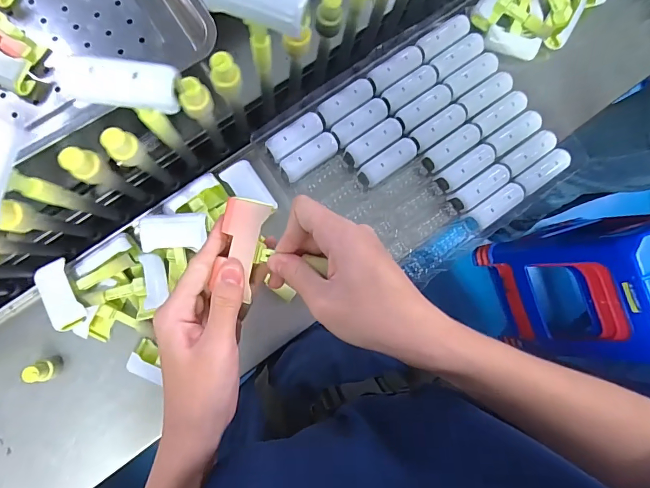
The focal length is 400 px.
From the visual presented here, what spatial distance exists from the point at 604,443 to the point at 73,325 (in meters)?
0.511

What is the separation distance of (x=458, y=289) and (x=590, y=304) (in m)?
0.474

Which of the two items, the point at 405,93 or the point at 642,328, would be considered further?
the point at 642,328

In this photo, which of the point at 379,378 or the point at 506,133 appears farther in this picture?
the point at 506,133

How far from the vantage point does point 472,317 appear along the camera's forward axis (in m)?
1.401

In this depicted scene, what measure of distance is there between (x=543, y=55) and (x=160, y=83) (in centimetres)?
56.5

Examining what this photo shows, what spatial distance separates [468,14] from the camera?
1.785ft

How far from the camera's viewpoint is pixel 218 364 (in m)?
0.262

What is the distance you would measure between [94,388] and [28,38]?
1.413 feet

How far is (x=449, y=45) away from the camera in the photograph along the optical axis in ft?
1.724

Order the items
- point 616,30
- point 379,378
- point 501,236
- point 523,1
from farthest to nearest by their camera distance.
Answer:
1. point 501,236
2. point 616,30
3. point 523,1
4. point 379,378

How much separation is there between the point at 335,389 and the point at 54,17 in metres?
0.540

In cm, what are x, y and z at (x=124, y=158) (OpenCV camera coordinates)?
(-17.7, -7.5, 35.1)

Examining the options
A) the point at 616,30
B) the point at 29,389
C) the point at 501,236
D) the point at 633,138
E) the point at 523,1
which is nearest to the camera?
the point at 29,389

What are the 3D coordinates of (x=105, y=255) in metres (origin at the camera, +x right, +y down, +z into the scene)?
(-0.266, 0.013, 0.483)

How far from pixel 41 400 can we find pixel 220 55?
0.454 meters

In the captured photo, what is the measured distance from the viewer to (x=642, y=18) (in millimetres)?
604

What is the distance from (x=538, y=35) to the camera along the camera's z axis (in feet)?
1.786

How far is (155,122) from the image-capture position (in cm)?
34.8

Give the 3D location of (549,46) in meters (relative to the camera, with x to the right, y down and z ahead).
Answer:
(0.323, -0.285, 0.574)

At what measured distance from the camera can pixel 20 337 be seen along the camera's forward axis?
47.9 centimetres

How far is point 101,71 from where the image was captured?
0.878 ft

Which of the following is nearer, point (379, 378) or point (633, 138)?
point (379, 378)
